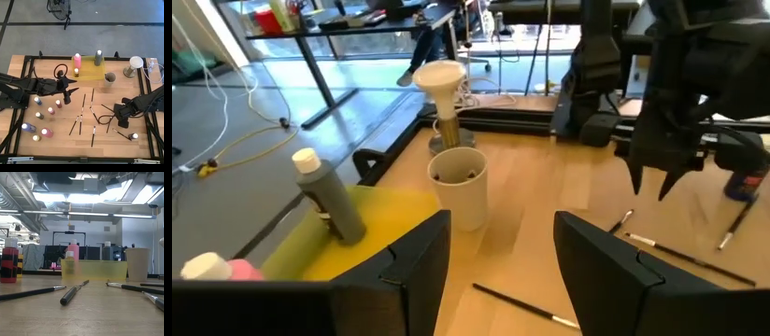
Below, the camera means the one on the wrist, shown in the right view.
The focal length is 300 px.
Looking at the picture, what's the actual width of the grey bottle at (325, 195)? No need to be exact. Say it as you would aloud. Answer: four centimetres
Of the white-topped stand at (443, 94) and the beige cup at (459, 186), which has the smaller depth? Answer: the beige cup
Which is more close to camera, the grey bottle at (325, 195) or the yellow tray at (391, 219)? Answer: the grey bottle
